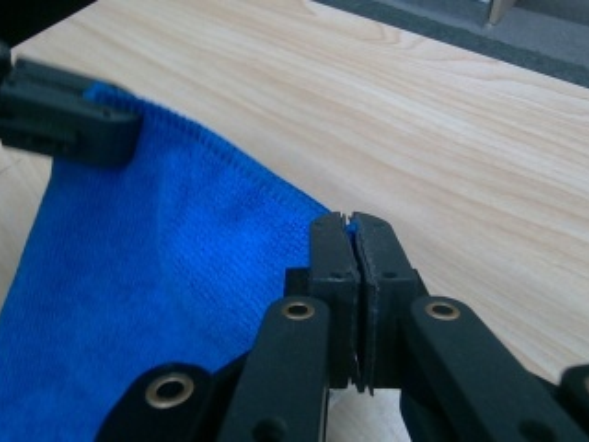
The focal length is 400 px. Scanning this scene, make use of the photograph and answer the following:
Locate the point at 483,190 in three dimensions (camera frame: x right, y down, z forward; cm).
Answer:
(10.4, -1.7, 21.5)

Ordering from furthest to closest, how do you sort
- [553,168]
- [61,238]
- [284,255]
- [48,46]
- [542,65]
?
1. [542,65]
2. [48,46]
3. [553,168]
4. [61,238]
5. [284,255]

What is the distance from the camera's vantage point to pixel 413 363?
2.68 inches

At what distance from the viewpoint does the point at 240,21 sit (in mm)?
350

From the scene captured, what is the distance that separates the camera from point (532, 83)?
257 millimetres

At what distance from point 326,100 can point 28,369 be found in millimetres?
225

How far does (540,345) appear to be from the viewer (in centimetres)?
16.7

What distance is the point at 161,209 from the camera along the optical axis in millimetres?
156

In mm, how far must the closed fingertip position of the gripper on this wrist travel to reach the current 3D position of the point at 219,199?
56

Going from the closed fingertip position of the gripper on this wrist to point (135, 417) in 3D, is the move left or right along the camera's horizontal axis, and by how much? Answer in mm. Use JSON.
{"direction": "left", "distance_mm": 34}

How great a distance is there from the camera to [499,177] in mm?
218

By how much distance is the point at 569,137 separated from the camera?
0.744ft

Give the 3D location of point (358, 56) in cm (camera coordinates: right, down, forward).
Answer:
(4.8, -12.4, 29.9)

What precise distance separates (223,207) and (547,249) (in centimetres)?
15.8

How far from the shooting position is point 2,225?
0.253 meters

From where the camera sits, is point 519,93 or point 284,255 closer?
point 284,255

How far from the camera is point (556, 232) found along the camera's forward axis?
194mm

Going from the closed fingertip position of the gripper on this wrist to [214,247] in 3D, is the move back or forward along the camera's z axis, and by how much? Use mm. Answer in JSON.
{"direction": "forward", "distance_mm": 38}

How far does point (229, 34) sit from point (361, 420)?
0.311 m

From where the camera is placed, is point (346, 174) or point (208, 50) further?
point (208, 50)

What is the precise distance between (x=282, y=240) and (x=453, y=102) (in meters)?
0.190

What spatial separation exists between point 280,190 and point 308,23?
0.849 feet

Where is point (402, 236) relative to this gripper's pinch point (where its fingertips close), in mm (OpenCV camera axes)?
(42, 2, 95)

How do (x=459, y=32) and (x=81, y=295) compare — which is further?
(x=459, y=32)

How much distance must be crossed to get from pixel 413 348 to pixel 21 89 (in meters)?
0.134

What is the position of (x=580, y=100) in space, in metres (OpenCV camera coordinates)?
(0.180, -0.076, 0.242)

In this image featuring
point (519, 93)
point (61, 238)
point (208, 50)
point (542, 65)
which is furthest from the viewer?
point (542, 65)
